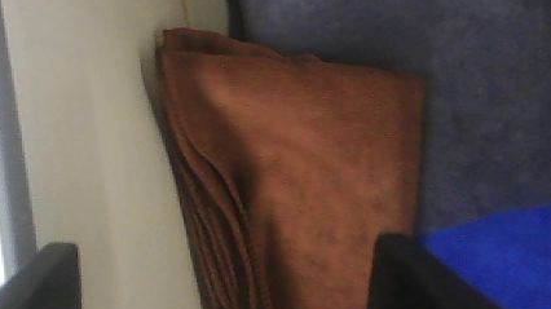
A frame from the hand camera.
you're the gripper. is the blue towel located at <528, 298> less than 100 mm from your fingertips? no
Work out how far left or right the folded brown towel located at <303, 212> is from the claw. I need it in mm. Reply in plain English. I need to move sideways to line up with the folded brown towel located at <303, 212>, and the move is 42 mm to the right.
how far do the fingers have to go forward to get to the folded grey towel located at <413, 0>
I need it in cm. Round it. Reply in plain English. The gripper's remaining advance to be level with the folded grey towel located at <413, 0> is 22 cm.
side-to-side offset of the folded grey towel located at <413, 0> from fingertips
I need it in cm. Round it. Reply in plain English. Centering the tool tip on the folded grey towel located at <413, 0> calls for a sideways translation of 10 cm to the right.
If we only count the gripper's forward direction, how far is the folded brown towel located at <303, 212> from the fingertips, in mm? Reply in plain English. Along the gripper's pointing direction, the folded brown towel located at <303, 212> lies ahead of the fingertips by 162 mm.
